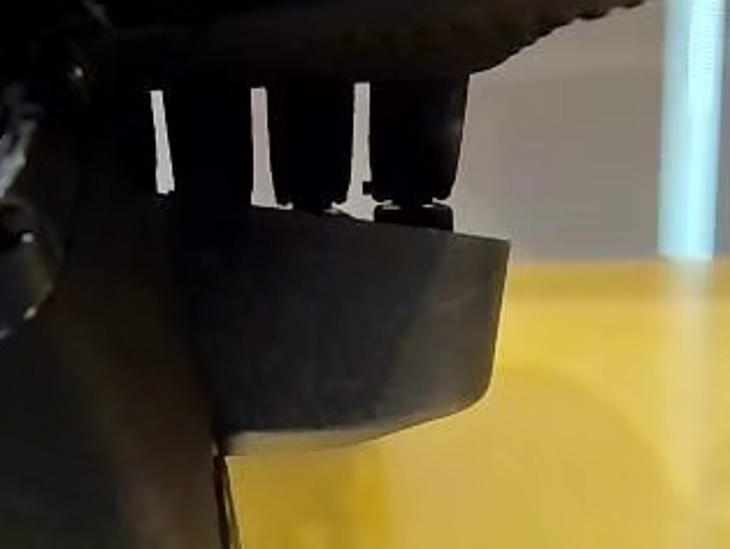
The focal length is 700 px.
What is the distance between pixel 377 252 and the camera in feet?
0.30

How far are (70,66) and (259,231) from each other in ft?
0.10

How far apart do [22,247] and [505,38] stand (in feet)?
0.16

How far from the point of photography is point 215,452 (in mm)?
76

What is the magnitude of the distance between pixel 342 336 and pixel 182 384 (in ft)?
0.08

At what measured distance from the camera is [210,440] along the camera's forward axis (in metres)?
0.08

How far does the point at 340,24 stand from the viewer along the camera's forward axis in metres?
0.06

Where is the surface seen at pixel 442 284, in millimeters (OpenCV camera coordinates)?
(10, 1, 98)

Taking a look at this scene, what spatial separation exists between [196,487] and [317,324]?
0.03 meters

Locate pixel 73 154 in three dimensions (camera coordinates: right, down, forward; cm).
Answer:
(-2.5, -1.0, 5.6)

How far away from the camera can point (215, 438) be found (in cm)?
7.8

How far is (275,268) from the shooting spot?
0.08 m

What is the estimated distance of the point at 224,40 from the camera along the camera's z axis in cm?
5.9

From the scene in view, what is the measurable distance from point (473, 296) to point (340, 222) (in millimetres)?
25

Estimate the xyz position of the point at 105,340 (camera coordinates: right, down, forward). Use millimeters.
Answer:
(-23, 6, 59)

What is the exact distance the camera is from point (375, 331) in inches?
3.57

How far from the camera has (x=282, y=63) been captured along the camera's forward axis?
66 millimetres
